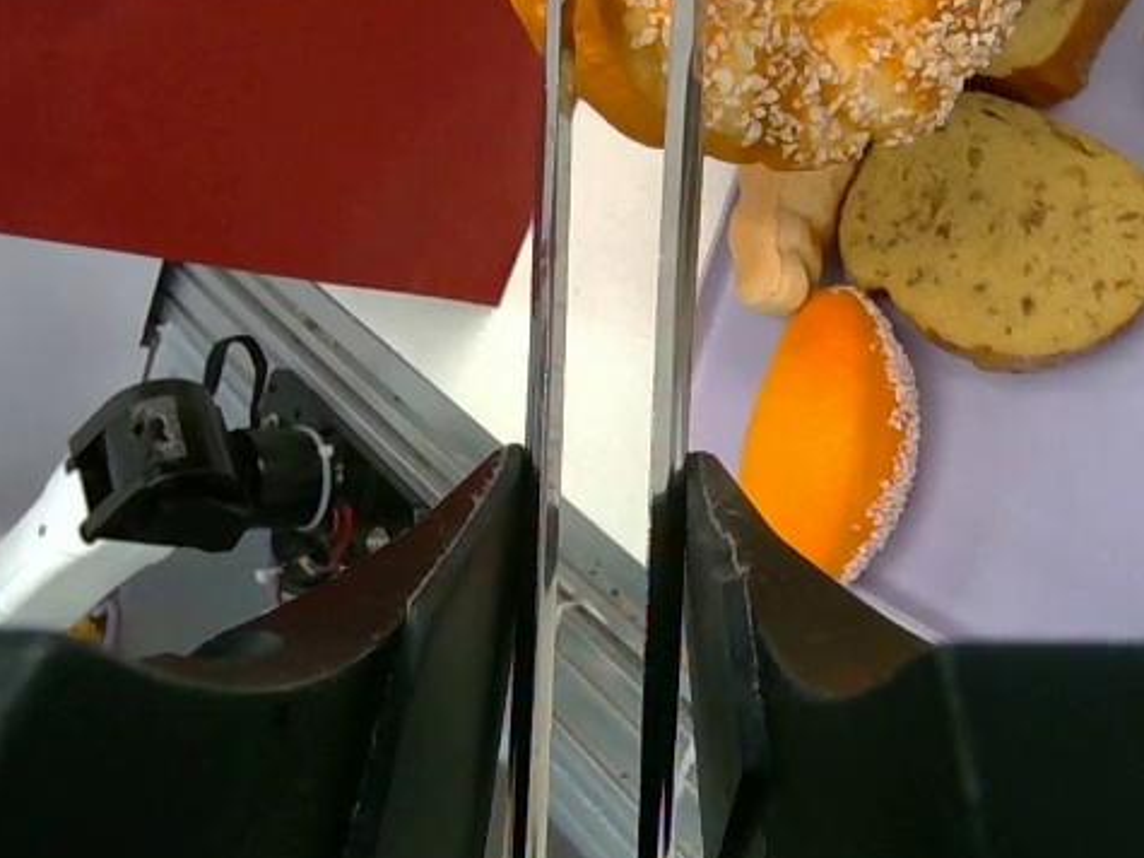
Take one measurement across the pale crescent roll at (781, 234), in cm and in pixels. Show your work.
Real span ≈ 3.7 cm
Edges: (731, 227), (829, 241)
Apparent span = sqrt((829 - 731)^2 + (241 - 227)^2) = 99 px
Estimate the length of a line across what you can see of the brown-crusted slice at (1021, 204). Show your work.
Real span ≈ 7.9 cm
Edges: (943, 343), (1065, 127)
Apparent span = sqrt((1065 - 943)^2 + (343 - 127)^2) = 248 px
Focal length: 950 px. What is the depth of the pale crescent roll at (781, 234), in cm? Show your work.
Distance from the camera = focal length * real span / apparent span = 950 * 3.7 / 99 = 35.5 cm
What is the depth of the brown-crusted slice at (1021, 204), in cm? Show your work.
Distance from the camera = focal length * real span / apparent span = 950 * 7.9 / 248 = 30.3 cm
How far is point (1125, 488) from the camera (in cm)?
30.2
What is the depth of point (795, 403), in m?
0.324
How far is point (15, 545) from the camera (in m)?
0.518
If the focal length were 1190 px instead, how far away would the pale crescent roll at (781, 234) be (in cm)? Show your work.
Distance from the camera = focal length * real span / apparent span = 1190 * 3.7 / 99 = 44.5 cm
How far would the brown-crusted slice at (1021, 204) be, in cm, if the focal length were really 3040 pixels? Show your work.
Distance from the camera = focal length * real span / apparent span = 3040 * 7.9 / 248 = 96.8 cm
